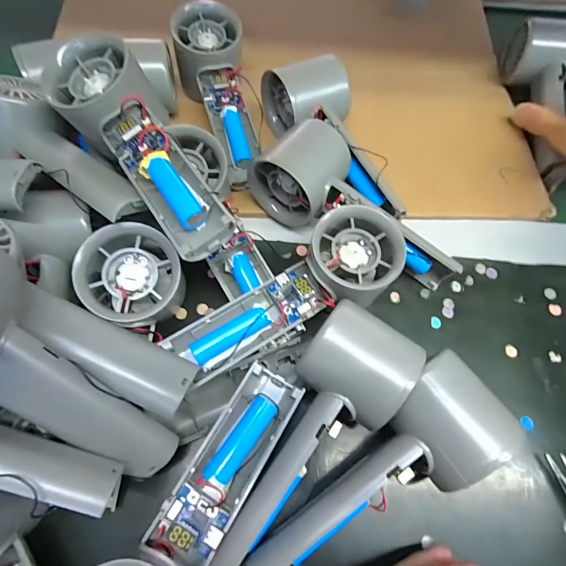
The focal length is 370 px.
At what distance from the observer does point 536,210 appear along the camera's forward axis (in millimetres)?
300

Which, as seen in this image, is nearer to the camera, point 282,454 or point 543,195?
point 282,454

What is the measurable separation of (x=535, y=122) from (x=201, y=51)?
28.4cm

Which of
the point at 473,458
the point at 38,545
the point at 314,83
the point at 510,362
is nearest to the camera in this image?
the point at 473,458

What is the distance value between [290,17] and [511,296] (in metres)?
0.467

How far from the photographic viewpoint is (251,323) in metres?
0.226

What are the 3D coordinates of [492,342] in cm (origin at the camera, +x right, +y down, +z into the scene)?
(14.8, 4.2, 26.1)

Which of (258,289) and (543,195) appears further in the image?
(543,195)

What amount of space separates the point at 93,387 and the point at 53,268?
0.096 m

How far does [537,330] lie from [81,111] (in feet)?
1.092

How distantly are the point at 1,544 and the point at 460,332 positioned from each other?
0.285m

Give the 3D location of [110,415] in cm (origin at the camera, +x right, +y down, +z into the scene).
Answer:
(-8.8, 6.8, 19.0)

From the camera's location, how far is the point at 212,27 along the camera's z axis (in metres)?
0.313

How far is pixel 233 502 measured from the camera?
193 millimetres

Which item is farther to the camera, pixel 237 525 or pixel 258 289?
pixel 258 289

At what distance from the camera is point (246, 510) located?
191 mm

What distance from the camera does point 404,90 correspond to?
0.394 meters

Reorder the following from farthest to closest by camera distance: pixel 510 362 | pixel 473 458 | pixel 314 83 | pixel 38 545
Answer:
pixel 314 83 > pixel 510 362 > pixel 38 545 > pixel 473 458

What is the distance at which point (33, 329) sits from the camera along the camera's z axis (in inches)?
6.74

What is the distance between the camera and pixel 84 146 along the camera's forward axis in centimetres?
25.6

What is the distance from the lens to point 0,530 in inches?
6.64

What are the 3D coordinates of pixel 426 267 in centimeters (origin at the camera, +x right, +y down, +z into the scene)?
(10.0, -1.1, 25.8)

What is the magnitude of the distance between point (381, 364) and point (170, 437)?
12.5 centimetres
